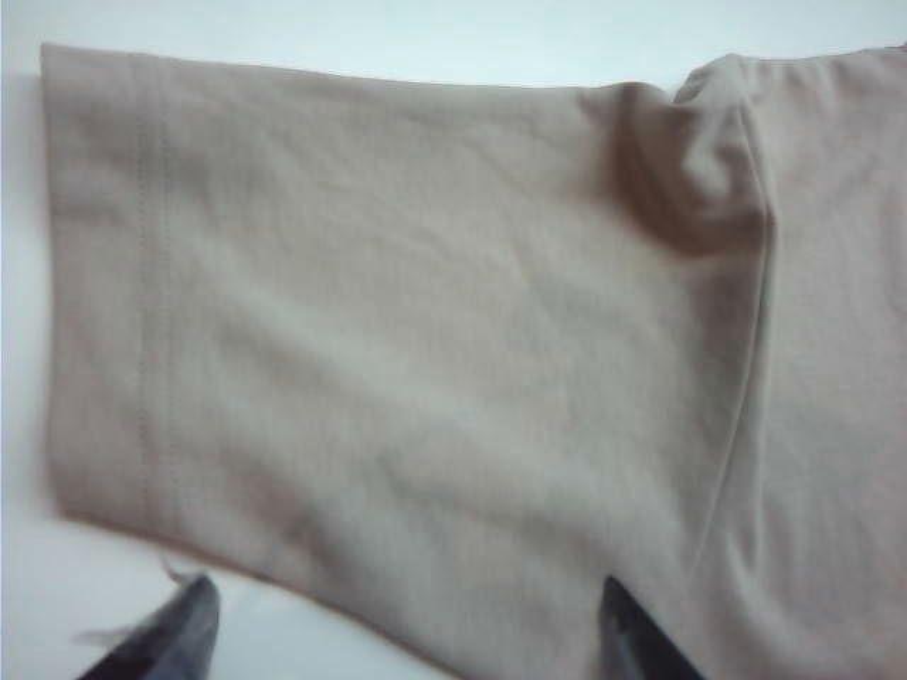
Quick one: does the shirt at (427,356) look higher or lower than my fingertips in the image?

Higher.

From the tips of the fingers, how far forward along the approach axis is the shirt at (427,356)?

~10 centimeters.

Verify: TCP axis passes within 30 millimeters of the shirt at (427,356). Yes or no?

Yes.

